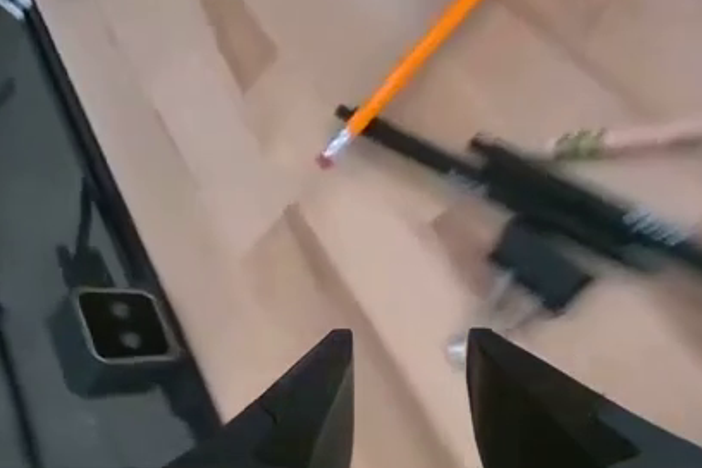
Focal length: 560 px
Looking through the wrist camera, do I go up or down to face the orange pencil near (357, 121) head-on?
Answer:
up
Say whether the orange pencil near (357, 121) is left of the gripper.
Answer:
yes
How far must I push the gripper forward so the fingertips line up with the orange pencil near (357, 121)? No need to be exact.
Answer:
approx. 15 cm
